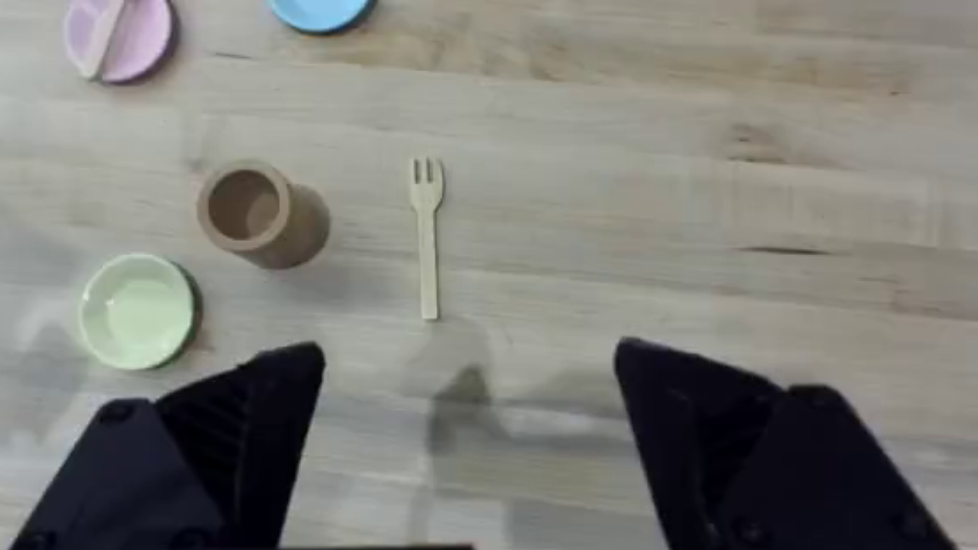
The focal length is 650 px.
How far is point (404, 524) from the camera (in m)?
0.417
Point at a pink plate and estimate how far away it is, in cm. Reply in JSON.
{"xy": [144, 34], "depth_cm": 46.2}
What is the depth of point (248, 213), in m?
0.431
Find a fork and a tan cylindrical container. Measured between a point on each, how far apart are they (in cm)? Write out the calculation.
Fork: pixel (427, 170), depth ≈ 44.1 cm
Tan cylindrical container: pixel (253, 206), depth ≈ 43.1 cm
Difference in the image plane ≈ 11.8 cm
Depth difference = 44.1 - 43.1 = 1.0 cm
Straight-line distance = sqrt(difference in the image plane^2 + depth difference^2) = sqrt(11.8^2 + 1.0^2) = 11.8 cm
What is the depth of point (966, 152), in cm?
42.3
